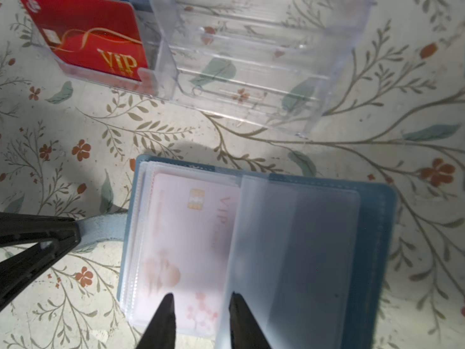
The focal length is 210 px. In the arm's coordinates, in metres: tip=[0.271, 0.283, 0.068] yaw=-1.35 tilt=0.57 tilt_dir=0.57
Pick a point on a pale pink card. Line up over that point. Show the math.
Pale pink card: at (184, 250)
Where the gripper would land: (213, 278)
Offset right in the picture ≈ -0.018 m
Offset up in the picture ≈ 0.015 m
Picture right, in the arm's axes = (cos(yaw), sin(yaw)) = (cos(-1.35), sin(-1.35)) = (0.219, -0.976)
Picture up, in the arm's axes = (-sin(yaw), cos(yaw)) = (0.976, 0.219)
Move = offset right × picture right + offset up × picture up = -0.018 × (0.219, -0.976) + 0.015 × (0.976, 0.219) = (0.011, 0.021) m
Goal = tip + move = (0.271, 0.283) + (0.011, 0.021) = (0.282, 0.304) m
Distance to move = √(0.011² + 0.021²) = 0.024 m
Lined up before moving (within 0.02 m)? 0.024 ≥ 0.02, so no
